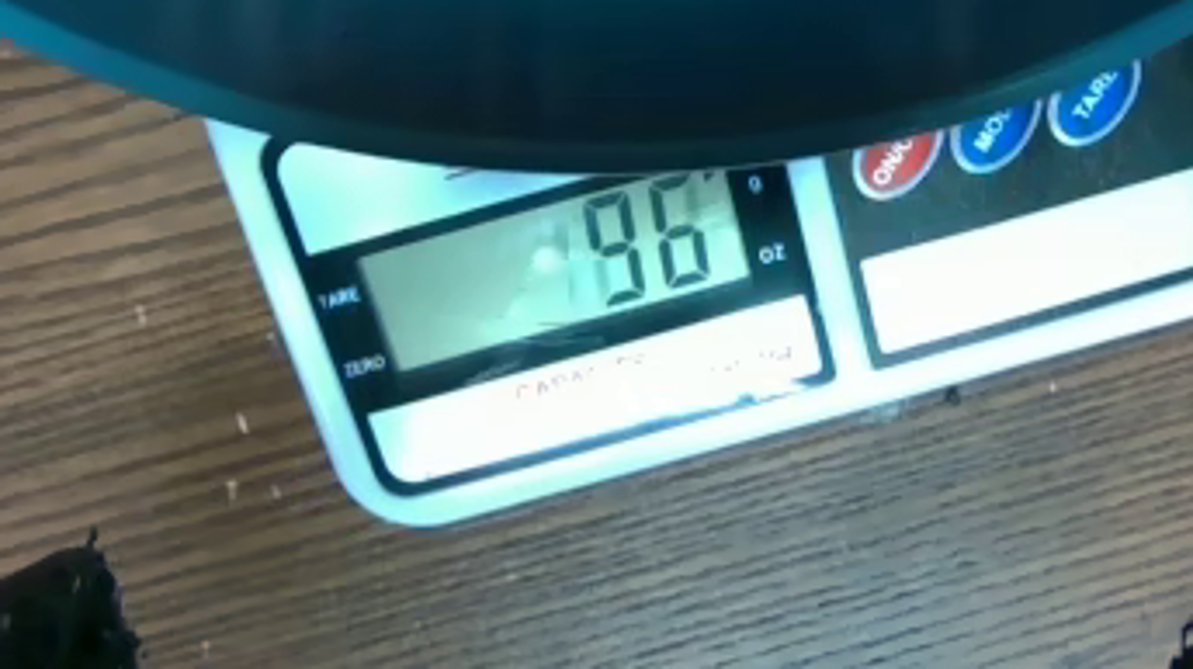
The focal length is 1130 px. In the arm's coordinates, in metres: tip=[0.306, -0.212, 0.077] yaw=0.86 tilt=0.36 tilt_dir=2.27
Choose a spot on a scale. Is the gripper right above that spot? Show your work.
Scale: at (560, 327)
Going straight down, the gripper lands at: (649, 405)
Gap right in the image: about -0.013 m
Gap up in the image: about 0.012 m
Image right, in the arm's axes = (cos(yaw), sin(yaw)) = (cos(0.86), sin(0.86)) = (0.652, 0.758)
Image up, in the arm's axes = (-sin(yaw), cos(yaw)) = (-0.758, 0.652)
Move = gap right * image right + gap up * image up = -0.013 * (0.652, 0.758) + 0.012 * (-0.758, 0.652) = (-0.018, -0.002) m
Target = tip + move = (0.306, -0.212) + (-0.018, -0.002) = (0.288, -0.214) m
Distance to move = sqrt((-0.018)^2 + (-0.002)^2) = 0.018 m
Lined up (within 0.02 m)? 0.018 < 0.02, so yes
